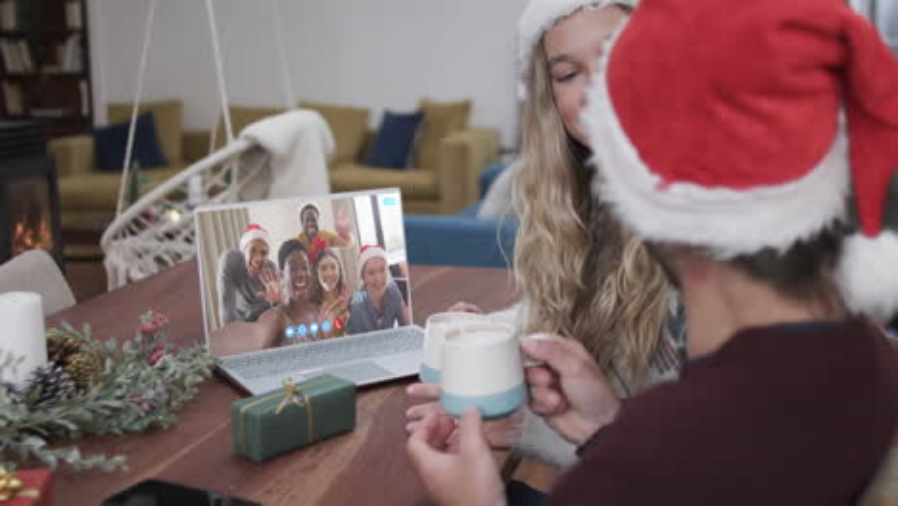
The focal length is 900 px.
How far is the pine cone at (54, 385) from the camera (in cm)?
107.3
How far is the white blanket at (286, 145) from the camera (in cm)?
289.1
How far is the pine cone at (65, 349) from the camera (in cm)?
117.2
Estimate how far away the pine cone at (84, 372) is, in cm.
114.4
